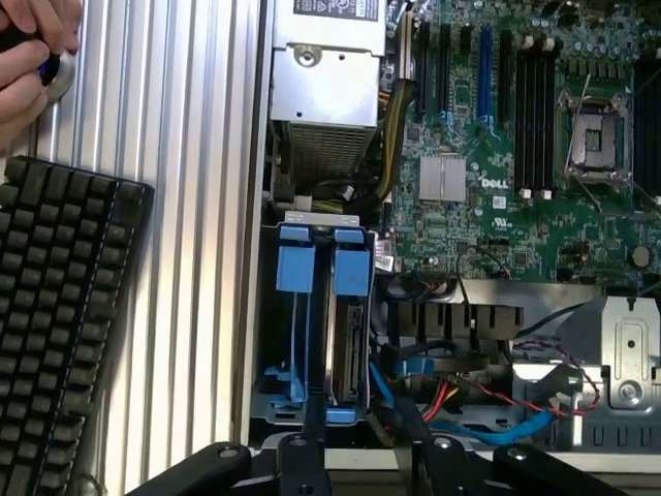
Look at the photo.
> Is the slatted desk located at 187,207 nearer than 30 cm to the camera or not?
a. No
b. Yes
a
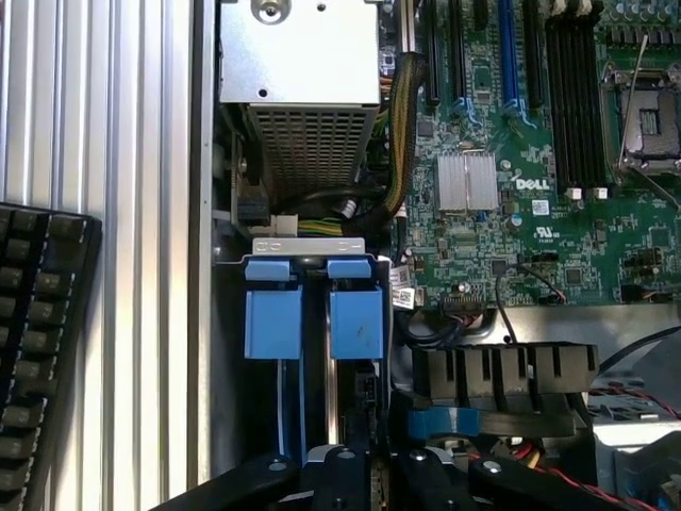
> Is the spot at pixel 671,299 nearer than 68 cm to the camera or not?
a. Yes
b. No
a
